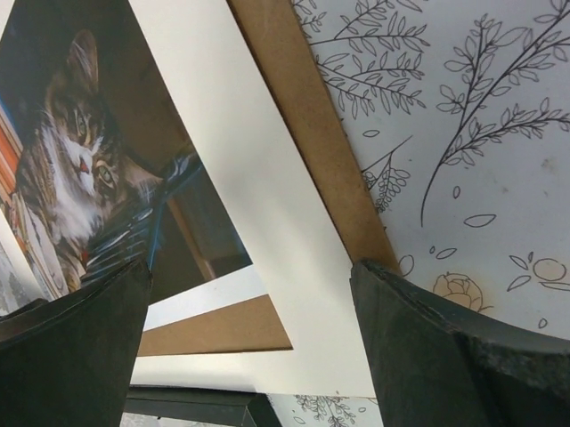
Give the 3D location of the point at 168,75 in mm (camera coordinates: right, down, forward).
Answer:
(-54, -65, 176)

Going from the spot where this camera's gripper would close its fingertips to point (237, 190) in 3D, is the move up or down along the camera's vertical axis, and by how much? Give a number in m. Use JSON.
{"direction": "up", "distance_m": 0.030}

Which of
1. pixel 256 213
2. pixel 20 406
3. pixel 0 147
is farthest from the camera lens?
pixel 0 147

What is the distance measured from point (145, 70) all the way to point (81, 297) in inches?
5.03

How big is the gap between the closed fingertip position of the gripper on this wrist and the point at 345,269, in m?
0.039

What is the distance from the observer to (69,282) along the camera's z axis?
32.4 cm

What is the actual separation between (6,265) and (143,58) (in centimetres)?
37.4

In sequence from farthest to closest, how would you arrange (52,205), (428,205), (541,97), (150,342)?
(52,205), (150,342), (428,205), (541,97)

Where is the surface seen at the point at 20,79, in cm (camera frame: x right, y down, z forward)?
(-18.8, -9.5, 25.7)

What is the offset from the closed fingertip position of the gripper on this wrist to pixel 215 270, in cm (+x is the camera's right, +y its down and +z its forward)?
(-2.4, 1.1, 5.6)

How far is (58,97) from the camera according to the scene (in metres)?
0.236

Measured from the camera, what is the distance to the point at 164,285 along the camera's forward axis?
23.7 cm

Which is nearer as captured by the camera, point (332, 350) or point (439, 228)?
point (439, 228)

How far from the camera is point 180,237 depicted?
21.2 cm

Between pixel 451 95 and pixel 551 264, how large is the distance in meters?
0.058

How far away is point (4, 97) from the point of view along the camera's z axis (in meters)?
0.280

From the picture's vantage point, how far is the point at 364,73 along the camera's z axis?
0.129 metres

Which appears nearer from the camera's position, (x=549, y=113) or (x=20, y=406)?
(x=20, y=406)

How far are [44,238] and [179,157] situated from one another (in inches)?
8.52

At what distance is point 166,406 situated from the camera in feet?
0.924

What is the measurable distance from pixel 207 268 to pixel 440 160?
13.1cm

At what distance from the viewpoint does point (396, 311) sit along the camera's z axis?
10.5 cm

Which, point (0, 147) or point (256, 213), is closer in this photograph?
point (256, 213)

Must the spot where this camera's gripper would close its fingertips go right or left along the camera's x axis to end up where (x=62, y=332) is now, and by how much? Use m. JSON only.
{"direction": "left", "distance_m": 0.034}

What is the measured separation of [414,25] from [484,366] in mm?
95

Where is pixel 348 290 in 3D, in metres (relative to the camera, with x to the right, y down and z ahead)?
(0.026, 0.032, 0.161)

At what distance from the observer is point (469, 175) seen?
123 mm
